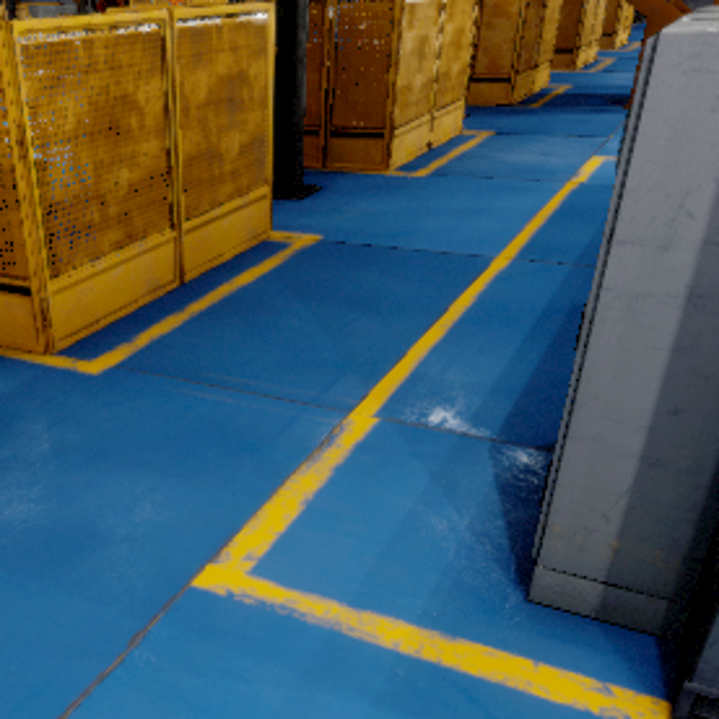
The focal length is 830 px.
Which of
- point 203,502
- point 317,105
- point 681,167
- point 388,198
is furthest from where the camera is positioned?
point 317,105

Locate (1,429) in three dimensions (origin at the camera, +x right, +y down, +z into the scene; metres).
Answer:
(-2.32, 0.43, 5.07)

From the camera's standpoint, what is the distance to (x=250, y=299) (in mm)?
7687

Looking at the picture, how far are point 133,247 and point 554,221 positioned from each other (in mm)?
5230

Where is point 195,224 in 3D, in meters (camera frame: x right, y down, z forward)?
(-1.61, -1.26, 8.20)

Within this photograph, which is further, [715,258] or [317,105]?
[317,105]

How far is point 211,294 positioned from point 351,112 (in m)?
6.31

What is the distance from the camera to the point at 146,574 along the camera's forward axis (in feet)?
12.3

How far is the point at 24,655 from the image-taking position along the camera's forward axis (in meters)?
3.15

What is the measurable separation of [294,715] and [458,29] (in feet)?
46.4

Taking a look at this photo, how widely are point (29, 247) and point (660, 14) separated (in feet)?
53.4

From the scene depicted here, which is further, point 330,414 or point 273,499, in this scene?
point 330,414

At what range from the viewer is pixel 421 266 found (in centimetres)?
879

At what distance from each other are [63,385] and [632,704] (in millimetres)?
4184

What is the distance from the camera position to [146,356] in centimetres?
633

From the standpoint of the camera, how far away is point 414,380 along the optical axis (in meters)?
6.12

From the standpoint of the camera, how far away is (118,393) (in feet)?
18.6

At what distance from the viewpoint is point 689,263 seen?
3189 millimetres

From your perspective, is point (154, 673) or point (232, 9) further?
point (232, 9)

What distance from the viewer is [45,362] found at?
616 centimetres

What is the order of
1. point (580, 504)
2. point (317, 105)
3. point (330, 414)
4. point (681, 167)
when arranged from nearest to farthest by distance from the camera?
point (681, 167) < point (580, 504) < point (330, 414) < point (317, 105)

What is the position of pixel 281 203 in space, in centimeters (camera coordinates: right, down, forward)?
(-110, -194, 1137)

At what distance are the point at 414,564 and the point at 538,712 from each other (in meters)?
1.01
